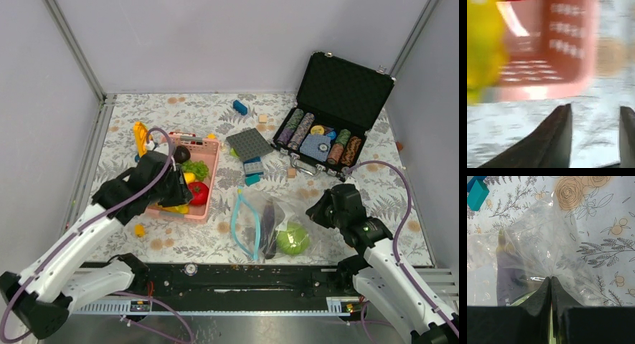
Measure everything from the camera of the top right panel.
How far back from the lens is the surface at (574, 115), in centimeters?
35.0 centimeters.
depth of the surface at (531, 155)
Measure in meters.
0.093 meters.
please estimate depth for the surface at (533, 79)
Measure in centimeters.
25.6 centimeters.
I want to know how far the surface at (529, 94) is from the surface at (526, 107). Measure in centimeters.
9.4 centimeters.
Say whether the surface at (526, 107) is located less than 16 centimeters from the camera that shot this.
No.
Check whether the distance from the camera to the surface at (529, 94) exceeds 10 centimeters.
Yes.
